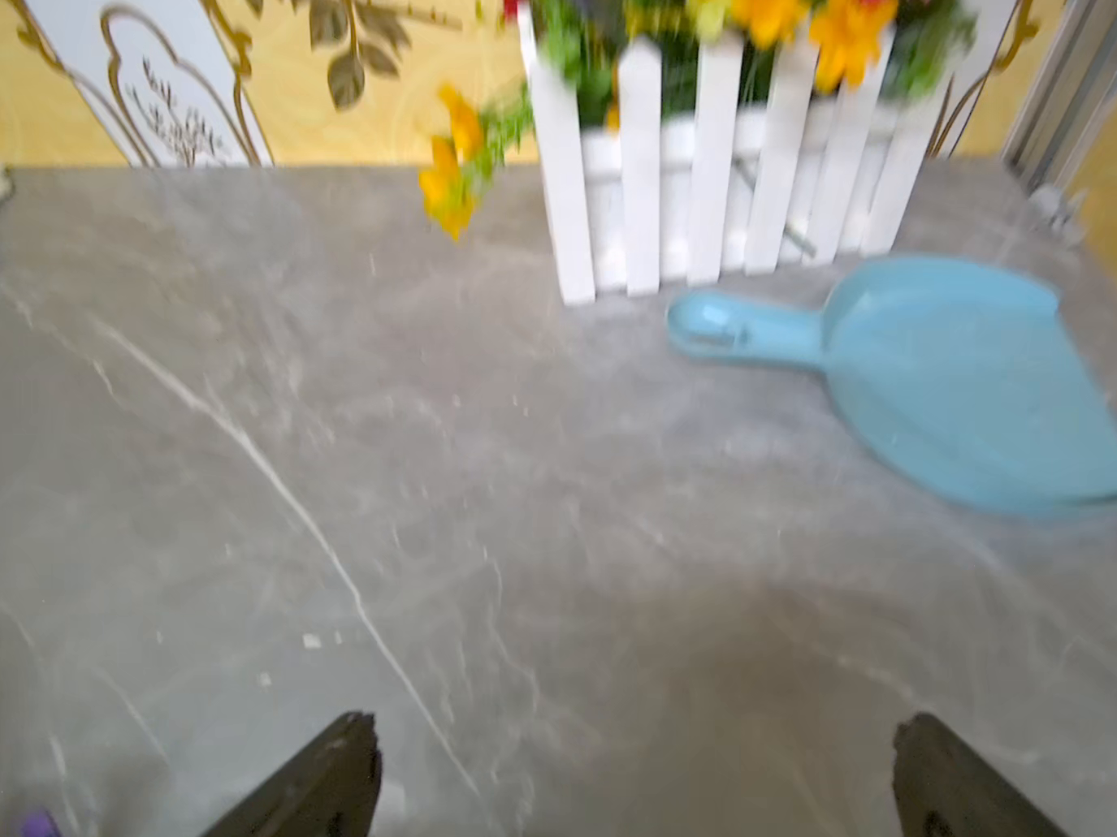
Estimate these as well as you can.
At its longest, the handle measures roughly 7.1 centimeters.
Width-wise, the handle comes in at 2.7 centimeters.
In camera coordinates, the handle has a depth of 25.3 centimeters.
